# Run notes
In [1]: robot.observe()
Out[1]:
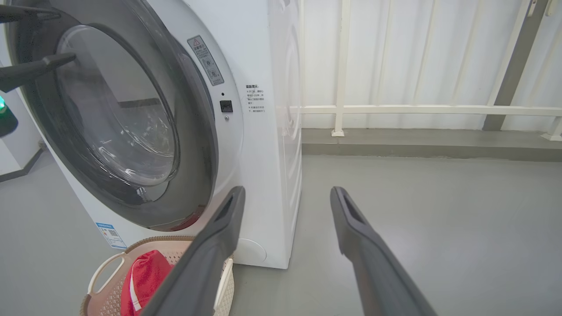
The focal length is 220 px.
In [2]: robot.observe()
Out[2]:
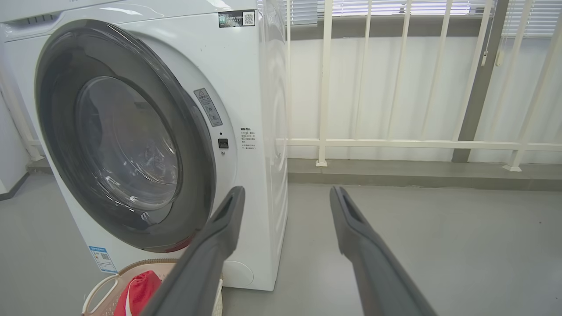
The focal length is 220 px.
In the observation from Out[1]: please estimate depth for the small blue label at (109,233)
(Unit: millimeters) Around 665 millimeters.
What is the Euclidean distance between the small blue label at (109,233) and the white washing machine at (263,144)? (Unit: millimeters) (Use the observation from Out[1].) Around 613 millimeters.
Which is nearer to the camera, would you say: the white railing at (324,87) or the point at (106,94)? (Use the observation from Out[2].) The point at (106,94).
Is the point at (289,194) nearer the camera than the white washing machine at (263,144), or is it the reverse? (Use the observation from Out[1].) The white washing machine at (263,144).
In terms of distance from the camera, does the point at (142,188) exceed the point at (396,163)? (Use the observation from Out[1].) No.
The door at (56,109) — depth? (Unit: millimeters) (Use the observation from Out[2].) Around 468 millimeters.
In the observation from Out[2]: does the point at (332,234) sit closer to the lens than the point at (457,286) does No.
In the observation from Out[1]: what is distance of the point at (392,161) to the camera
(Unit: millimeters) Around 1164 millimeters.
